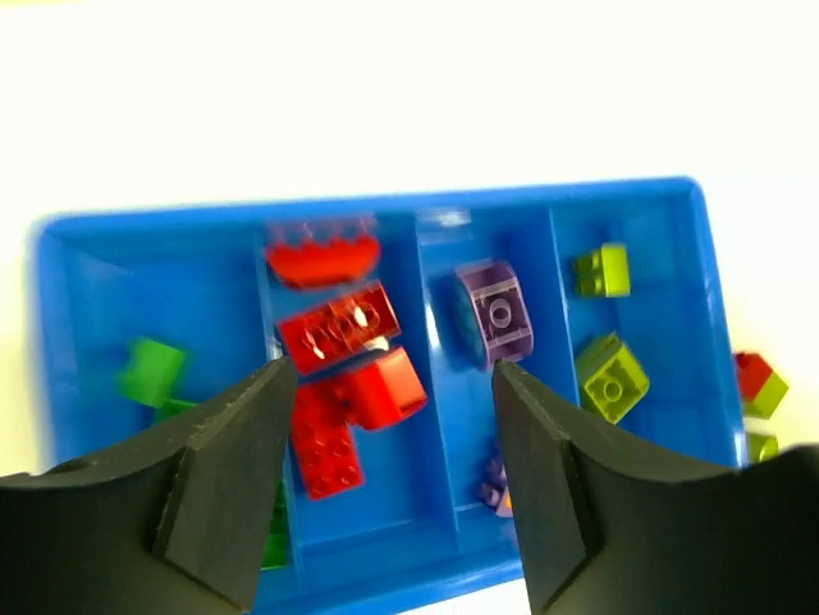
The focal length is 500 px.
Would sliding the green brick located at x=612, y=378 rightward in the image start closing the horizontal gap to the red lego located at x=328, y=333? no
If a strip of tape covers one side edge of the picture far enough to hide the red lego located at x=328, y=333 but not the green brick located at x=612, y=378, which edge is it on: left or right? left
